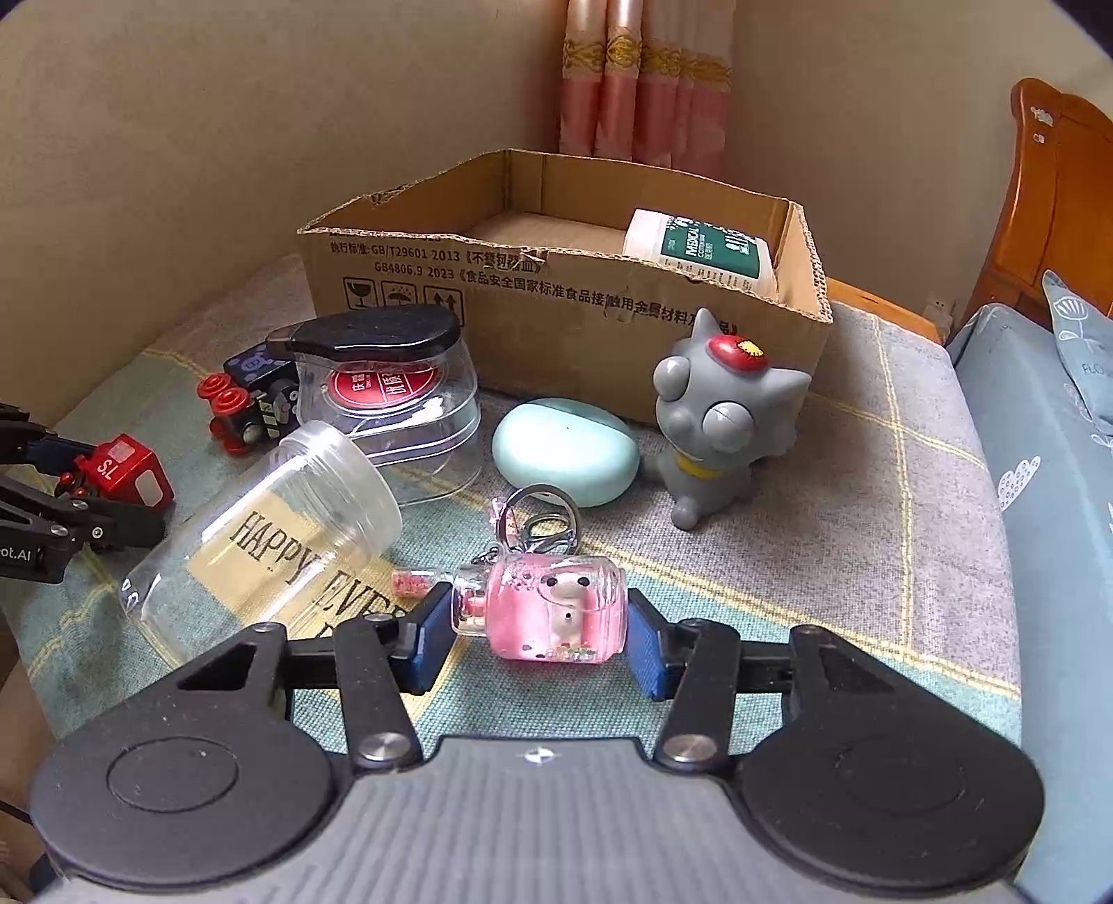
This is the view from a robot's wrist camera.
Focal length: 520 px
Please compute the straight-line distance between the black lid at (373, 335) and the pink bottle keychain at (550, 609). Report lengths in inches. 5.3 inches.
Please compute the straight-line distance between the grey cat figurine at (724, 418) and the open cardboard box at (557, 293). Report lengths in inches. 3.5 inches.
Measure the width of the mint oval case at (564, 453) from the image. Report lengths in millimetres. 59 millimetres.
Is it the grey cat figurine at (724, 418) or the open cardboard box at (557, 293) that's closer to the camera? The grey cat figurine.
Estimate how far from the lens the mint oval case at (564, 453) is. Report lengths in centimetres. 19.8 centimetres.
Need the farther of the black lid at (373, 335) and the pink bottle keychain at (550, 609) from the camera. The black lid.
